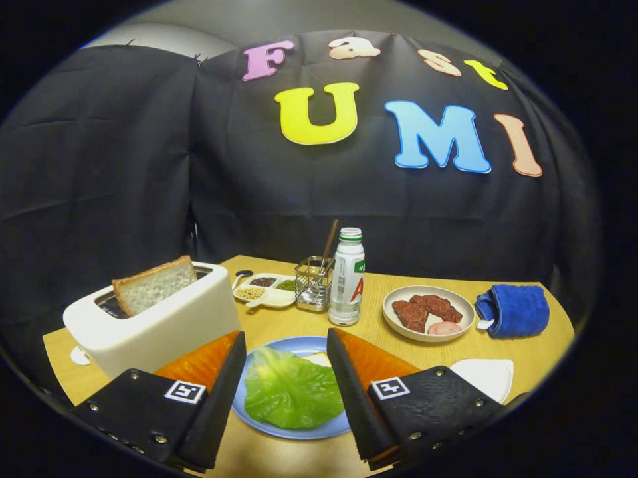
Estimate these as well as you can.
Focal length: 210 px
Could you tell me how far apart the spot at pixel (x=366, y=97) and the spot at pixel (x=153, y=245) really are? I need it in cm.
107.3 centimetres
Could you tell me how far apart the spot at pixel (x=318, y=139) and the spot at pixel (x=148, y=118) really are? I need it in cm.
72.5 centimetres
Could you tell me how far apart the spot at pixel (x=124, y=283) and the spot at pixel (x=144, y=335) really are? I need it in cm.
7.2 centimetres
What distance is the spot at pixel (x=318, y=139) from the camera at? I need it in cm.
67.6 centimetres
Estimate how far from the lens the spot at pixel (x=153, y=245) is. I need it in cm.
69.2 centimetres
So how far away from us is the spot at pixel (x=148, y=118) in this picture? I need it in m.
0.519 metres
